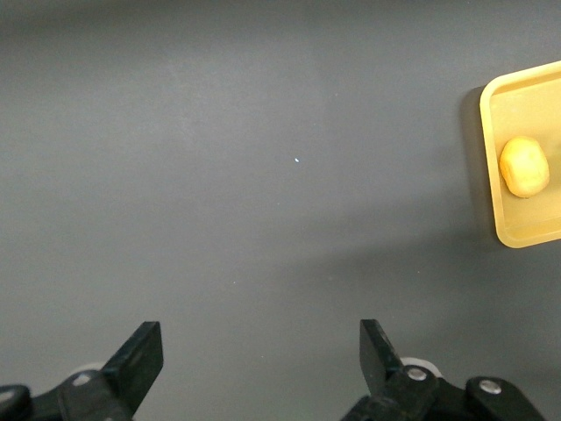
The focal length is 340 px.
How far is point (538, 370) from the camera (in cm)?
59.8
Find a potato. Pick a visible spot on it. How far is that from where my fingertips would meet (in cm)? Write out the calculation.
Where the fingertips would meet: pixel (261, 342), depth ~ 16.4 cm
Potato: pixel (524, 168), depth ~ 48.4 cm
Ahead = object depth - fingertip depth = 48.4 - 16.4 = 32.0 cm
Right of the fingertips ~ 35.8 cm
Down from the fingertips ~ -12.8 cm
Distance = sqrt(ahead**2 + right**2 + down**2) = sqrt(32.0**2 + 35.8**2 + (-12.8)**2) = 49.7 cm
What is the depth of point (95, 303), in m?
0.570
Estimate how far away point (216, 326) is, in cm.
57.9
